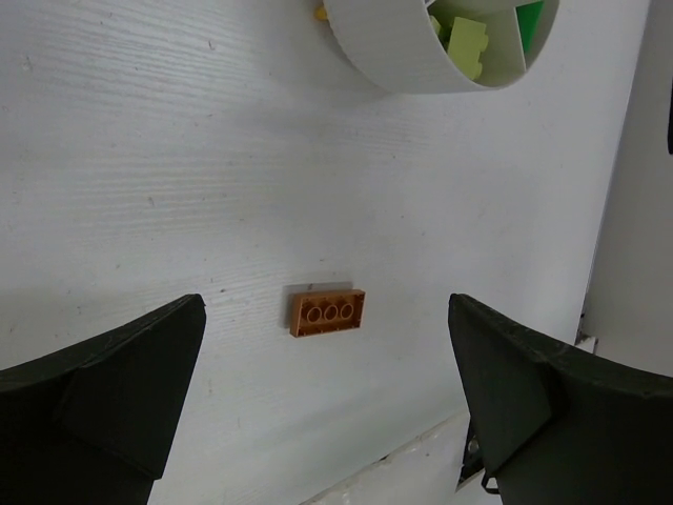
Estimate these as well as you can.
Report the depth value at the spot at x=44, y=403. (in inches)
=> 2.8 inches.
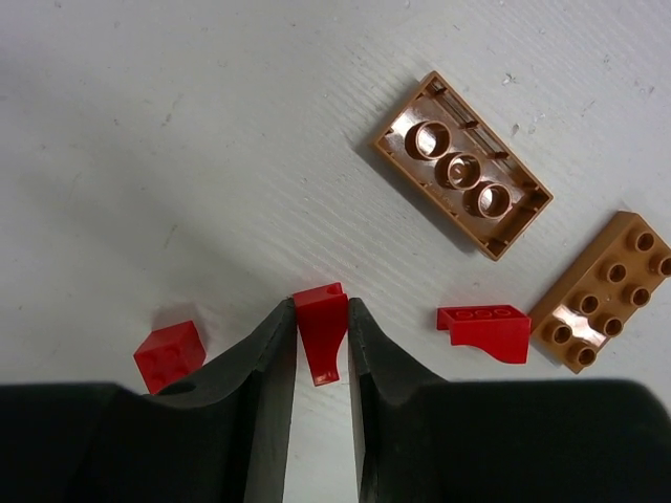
Report the depth value at the spot at x=299, y=228. (in inches)
=> 6.0 inches.
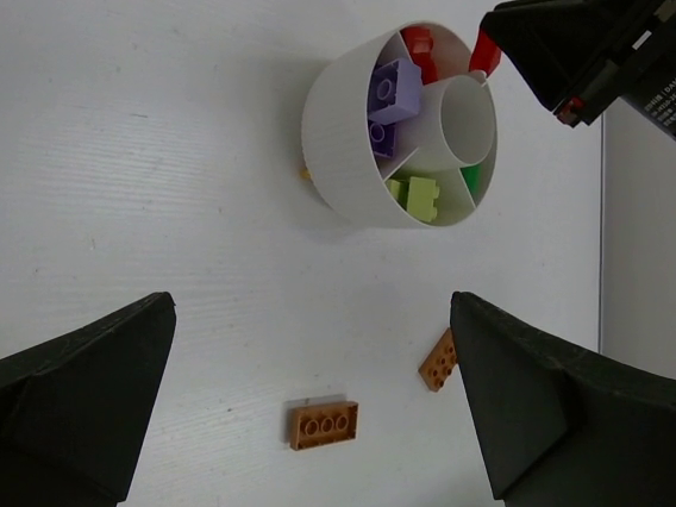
Report the depth value at the spot at x=489, y=442. (in inches)
=> 4.6 inches.
